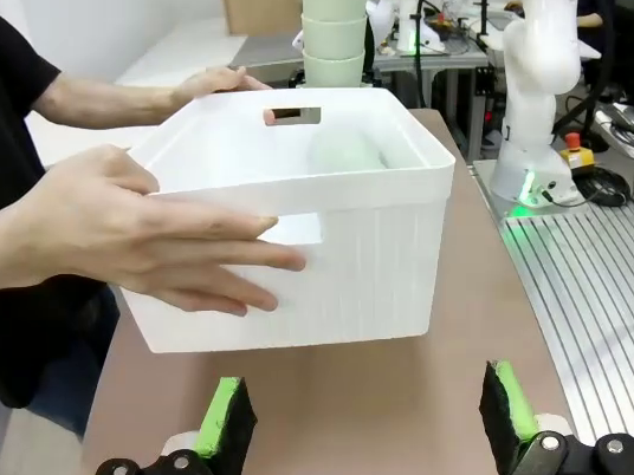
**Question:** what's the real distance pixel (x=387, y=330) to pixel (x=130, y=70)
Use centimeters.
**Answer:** around 234.4 cm

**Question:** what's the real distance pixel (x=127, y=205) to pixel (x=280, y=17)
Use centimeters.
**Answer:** around 227.0 cm

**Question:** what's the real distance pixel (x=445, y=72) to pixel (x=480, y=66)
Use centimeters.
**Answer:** around 48.8 cm

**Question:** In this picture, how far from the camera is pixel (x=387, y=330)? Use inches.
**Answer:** around 14.0 in

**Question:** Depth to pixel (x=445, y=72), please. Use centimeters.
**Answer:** around 236.9 cm

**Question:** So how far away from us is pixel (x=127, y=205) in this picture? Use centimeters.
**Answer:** around 22.1 cm

